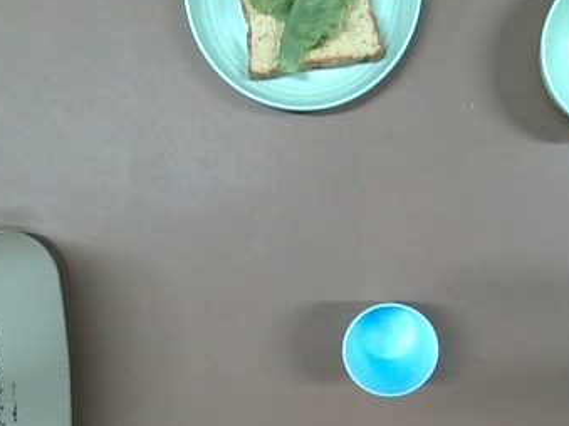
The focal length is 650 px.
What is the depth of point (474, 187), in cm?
58.5
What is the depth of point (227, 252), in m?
0.599
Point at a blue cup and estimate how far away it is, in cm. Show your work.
Pixel: (390, 342)
Edge pixels: (343, 350), (437, 350)
Size in the image = 437 - 343 = 94 px
Physical size: about 8.1 cm
Distance from the camera = focal length * physical size / size in the image = 650 * 8.1 / 94 = 56.0 cm
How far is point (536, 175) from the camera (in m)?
0.583
